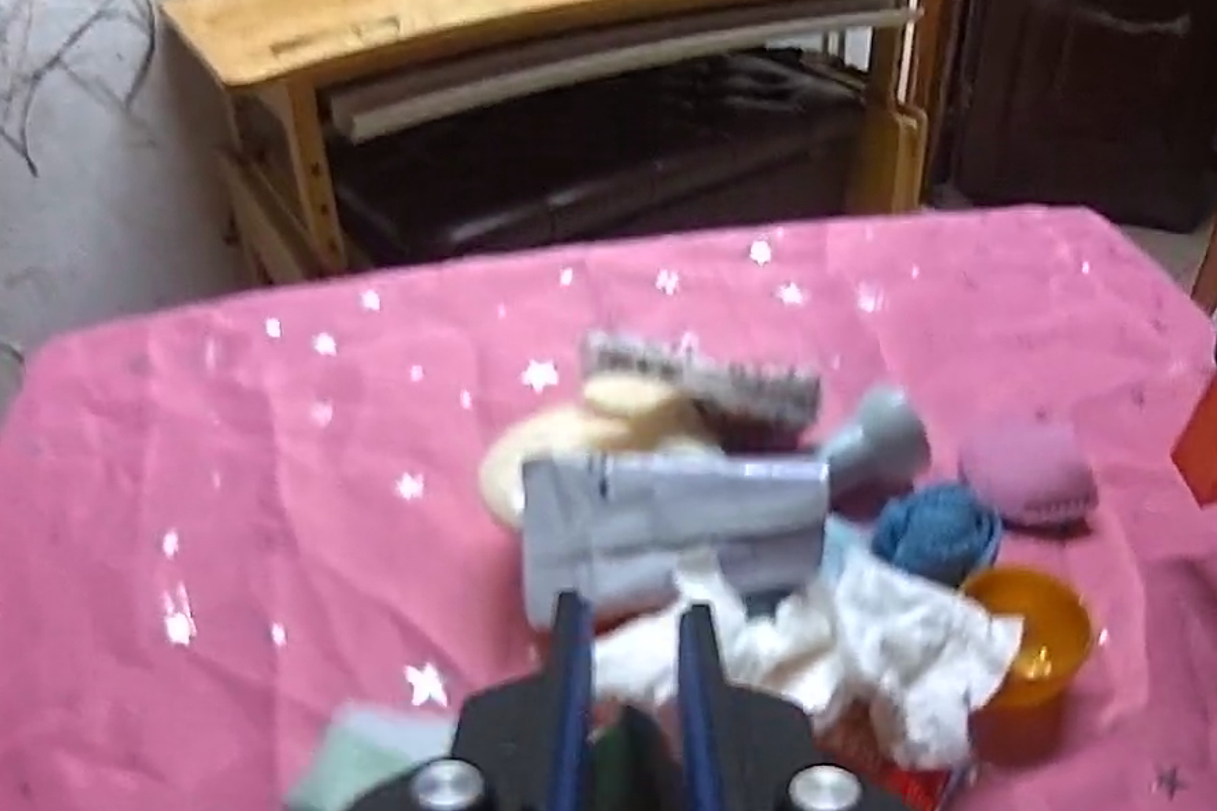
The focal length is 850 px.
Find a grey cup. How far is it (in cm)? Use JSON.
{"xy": [886, 430], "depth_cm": 26.4}
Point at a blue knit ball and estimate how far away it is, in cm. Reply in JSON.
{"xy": [933, 526], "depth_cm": 23.0}
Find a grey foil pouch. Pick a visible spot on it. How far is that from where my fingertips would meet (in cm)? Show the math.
Where the fingertips would meet: pixel (627, 652), depth: about 13.1 cm
Grey foil pouch: pixel (659, 513), depth: about 20.6 cm
Forward = object depth - fingertip depth = 20.6 - 13.1 = 7.5 cm
Right of the fingertips: about 0.8 cm
Down from the fingertips: about -1.5 cm
Distance = sqrt(forward^2 + right^2 + down^2) = sqrt(7.5^2 + 0.8^2 + (-1.5)^2) = 7.7 cm
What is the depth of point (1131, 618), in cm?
23.2
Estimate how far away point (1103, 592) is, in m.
0.241
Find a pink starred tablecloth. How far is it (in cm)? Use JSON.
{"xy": [180, 526], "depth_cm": 26.5}
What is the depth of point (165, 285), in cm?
135.9
